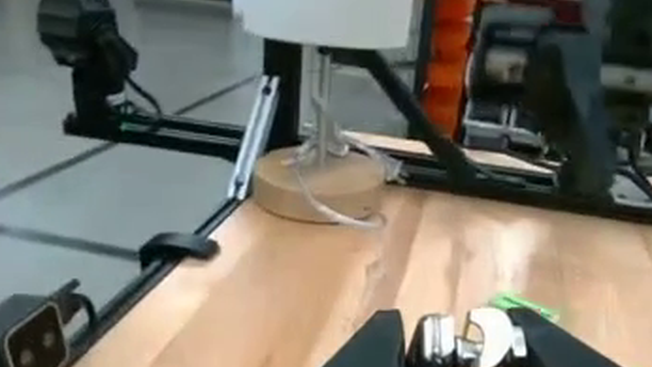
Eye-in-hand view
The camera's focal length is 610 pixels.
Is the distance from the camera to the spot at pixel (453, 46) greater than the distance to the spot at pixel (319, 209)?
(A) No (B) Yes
B
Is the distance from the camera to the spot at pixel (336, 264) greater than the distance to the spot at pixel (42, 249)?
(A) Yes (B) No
B
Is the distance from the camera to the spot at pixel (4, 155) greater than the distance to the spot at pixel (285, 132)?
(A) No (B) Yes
B
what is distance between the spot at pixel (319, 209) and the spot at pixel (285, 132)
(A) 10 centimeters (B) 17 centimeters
B
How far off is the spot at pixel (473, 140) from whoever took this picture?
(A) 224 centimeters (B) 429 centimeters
A
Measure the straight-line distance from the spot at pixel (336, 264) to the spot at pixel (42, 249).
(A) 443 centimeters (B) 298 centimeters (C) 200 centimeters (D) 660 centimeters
C
